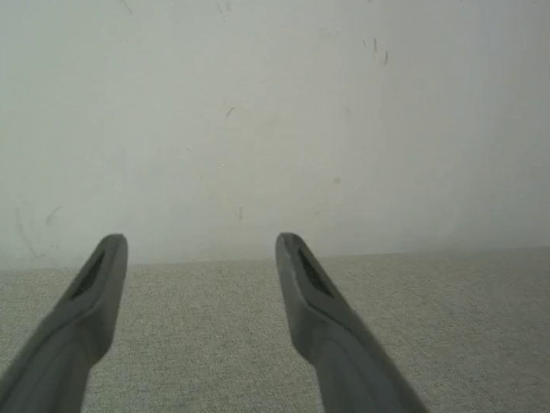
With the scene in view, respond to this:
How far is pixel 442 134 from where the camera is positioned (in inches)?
20.93

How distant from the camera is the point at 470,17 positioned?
0.465 m

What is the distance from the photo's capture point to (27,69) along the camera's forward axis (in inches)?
13.26

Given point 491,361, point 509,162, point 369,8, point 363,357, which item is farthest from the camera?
point 509,162

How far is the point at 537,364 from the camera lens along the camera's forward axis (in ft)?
0.869

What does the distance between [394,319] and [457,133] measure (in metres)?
0.340

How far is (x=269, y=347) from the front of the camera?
0.819 feet

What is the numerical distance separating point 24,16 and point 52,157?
141 mm

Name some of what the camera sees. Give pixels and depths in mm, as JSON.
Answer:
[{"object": "pale wall", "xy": [217, 75], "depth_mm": 401}]

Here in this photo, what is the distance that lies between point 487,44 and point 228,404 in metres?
0.497

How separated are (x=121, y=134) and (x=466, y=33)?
0.416m

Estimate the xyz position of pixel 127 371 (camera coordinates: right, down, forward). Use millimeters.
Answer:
(-85, 96, 216)

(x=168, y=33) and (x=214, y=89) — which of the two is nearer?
(x=168, y=33)

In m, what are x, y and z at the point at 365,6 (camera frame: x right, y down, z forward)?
(0.096, -0.214, 0.419)

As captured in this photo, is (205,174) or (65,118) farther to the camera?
(205,174)

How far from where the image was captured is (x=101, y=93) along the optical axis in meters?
0.370

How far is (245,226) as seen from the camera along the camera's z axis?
502 millimetres

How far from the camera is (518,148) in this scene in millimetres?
584
